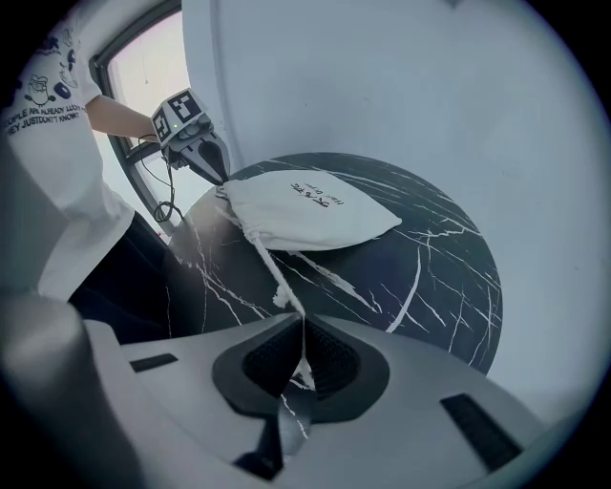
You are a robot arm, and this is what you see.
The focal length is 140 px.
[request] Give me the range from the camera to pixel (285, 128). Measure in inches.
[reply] About 19.0 in.
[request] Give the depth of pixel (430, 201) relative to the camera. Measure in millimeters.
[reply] About 331 mm.
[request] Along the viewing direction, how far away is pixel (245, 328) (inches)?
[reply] About 3.0 in.
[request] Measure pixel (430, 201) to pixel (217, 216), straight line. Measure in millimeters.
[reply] About 566 mm.
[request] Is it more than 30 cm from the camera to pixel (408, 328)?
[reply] No.
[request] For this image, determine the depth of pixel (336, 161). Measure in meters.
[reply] About 0.489 m.
